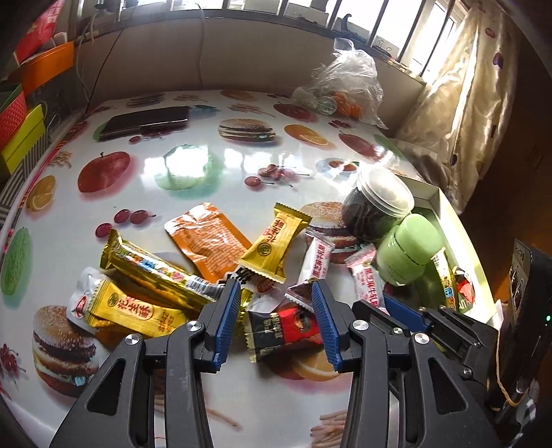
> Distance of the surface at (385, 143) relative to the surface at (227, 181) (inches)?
Approximately 15.8 in.
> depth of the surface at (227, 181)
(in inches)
9.1 in or so.
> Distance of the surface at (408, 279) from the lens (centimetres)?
Estimated at 17.7 cm.
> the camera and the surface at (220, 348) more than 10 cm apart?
Nope
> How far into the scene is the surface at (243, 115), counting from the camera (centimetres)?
It's about 34.2 cm away.
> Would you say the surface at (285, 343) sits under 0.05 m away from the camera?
Nope
